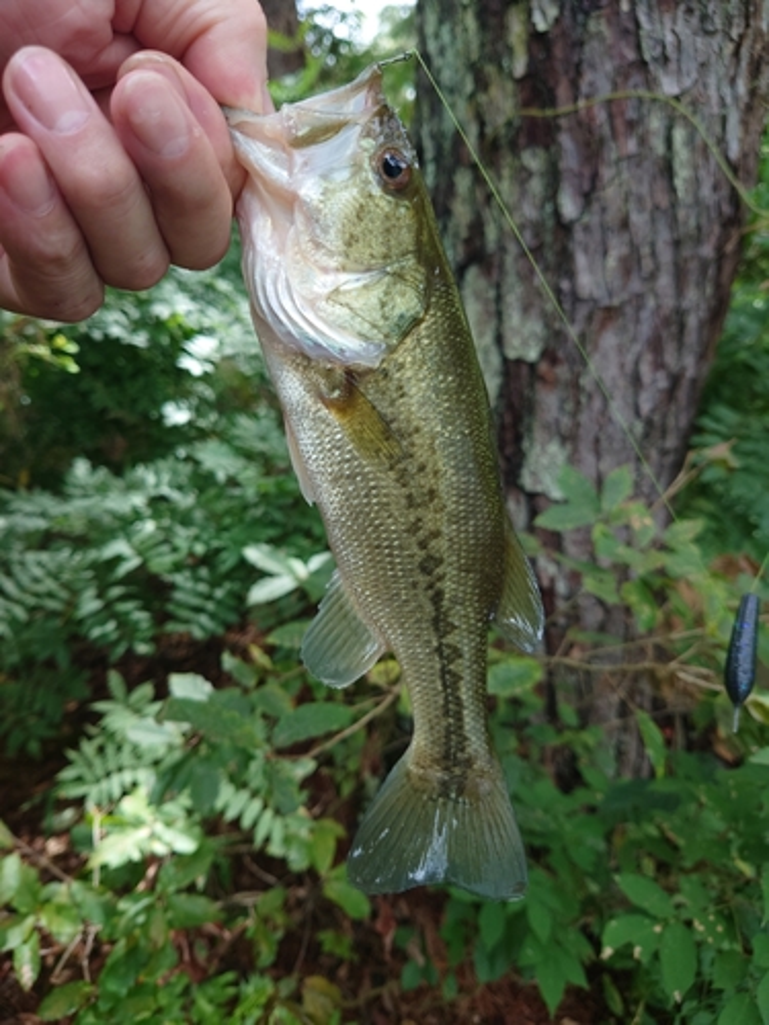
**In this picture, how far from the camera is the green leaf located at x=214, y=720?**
42.4 cm

